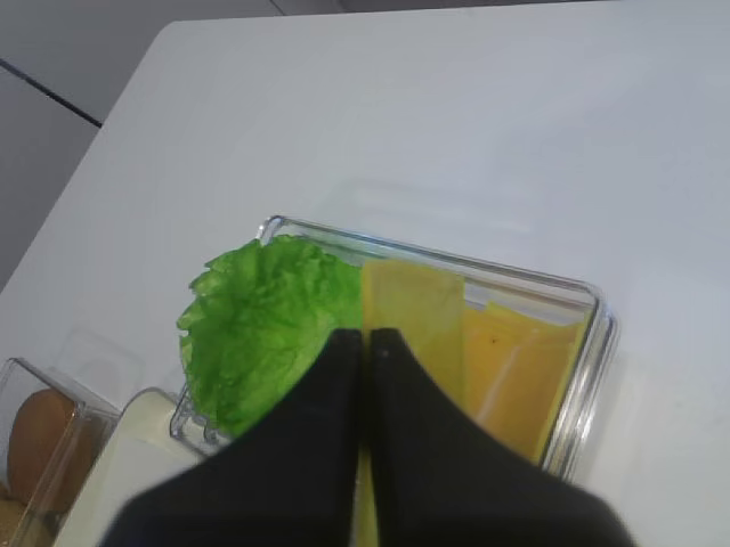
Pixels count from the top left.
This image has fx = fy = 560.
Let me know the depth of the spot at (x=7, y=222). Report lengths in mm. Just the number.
939
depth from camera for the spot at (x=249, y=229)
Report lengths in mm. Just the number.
449
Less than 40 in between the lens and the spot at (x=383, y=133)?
Yep.
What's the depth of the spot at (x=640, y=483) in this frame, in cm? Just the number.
23.3
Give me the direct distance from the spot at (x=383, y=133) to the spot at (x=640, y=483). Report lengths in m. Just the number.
0.273
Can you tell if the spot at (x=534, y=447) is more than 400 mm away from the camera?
Nope.
